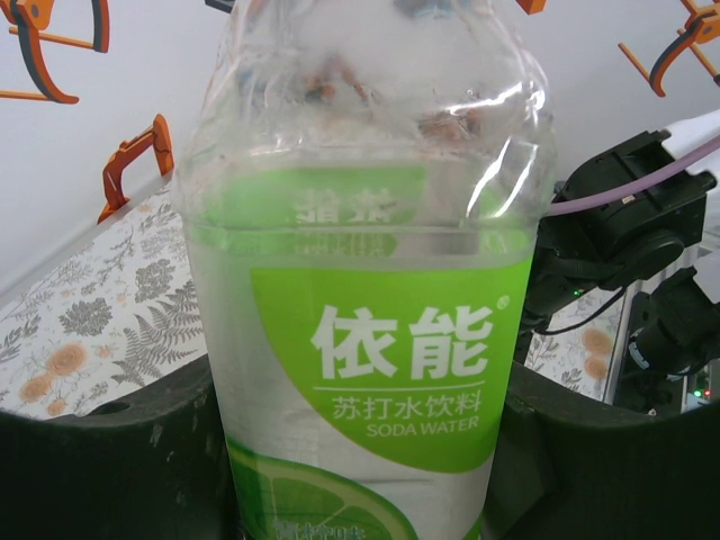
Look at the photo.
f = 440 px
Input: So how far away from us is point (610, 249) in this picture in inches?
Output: Approximately 11.4in.
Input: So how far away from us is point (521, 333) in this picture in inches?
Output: Approximately 15.4in.
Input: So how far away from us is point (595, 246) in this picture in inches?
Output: Approximately 12.0in.
